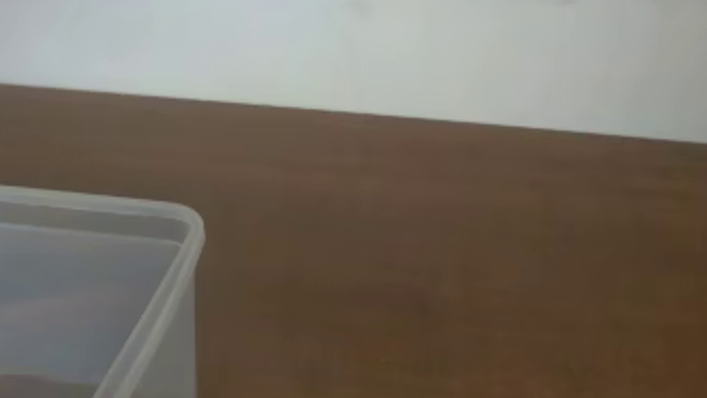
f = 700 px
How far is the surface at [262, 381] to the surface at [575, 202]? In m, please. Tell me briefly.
~0.275 m

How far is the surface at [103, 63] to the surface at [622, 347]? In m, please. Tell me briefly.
~0.511 m

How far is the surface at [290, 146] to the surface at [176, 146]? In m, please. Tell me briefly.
~0.091 m

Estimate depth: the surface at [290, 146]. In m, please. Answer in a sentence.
Its depth is about 0.568 m.

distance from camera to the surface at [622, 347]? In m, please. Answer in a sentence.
The camera is 0.369 m from the surface at [622, 347].

